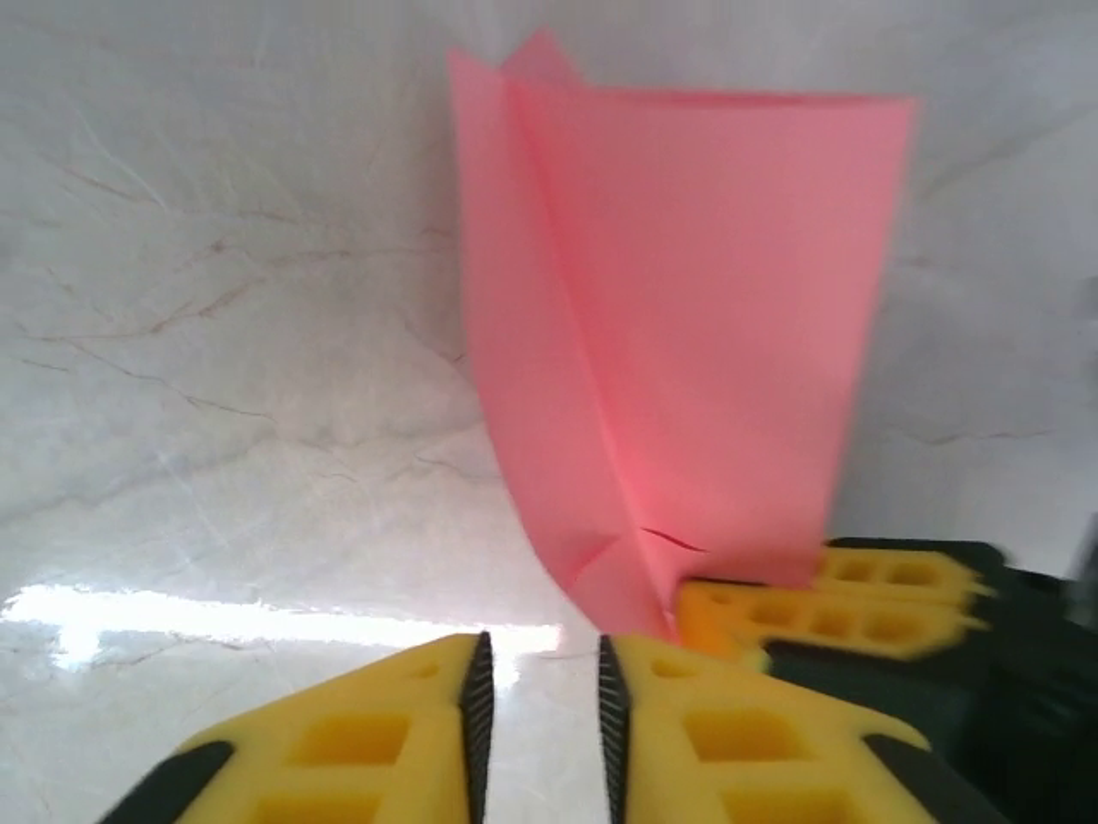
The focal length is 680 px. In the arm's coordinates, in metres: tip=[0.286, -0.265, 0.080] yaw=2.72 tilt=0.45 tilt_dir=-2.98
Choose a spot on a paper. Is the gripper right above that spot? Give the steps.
Paper: pixel (608, 299)
Going straight down, the gripper lands at: (437, 517)
Gap right in the picture ≈ 0.037 m
Gap up in the picture ≈ 0.046 m
Picture right, in the arm's axes = (cos(yaw), sin(yaw)) = (cos(2.72), sin(2.72)) = (-0.912, 0.409)
Picture up, in the arm's axes = (-sin(yaw), cos(yaw)) = (-0.409, -0.912)
Move = gap right × picture right + gap up × picture up = 0.037 × (-0.912, 0.409) + 0.046 × (-0.409, -0.912) = (-0.053, -0.027) m
Goal = tip + move = (0.286, -0.265) + (-0.053, -0.027) = (0.233, -0.292) m
Length of the move = √((-0.053)² + (-0.027)²) = 0.059 m
Lined up (within 0.02 m)? 0.059 ≥ 0.02, so no
